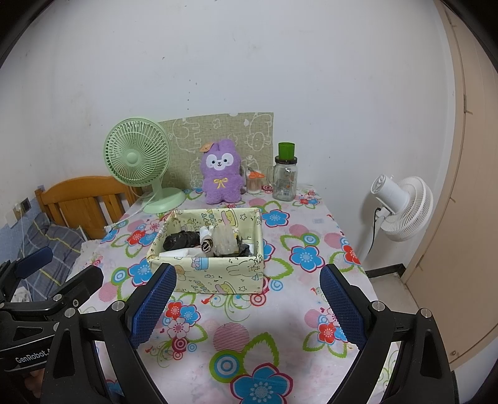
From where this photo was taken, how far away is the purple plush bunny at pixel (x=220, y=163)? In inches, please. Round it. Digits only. 24
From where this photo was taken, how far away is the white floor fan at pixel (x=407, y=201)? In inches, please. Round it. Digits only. 22
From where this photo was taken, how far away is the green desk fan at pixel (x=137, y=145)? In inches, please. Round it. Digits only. 17
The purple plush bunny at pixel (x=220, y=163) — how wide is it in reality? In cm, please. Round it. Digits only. 12
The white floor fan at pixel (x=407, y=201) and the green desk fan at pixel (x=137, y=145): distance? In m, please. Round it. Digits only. 0.94
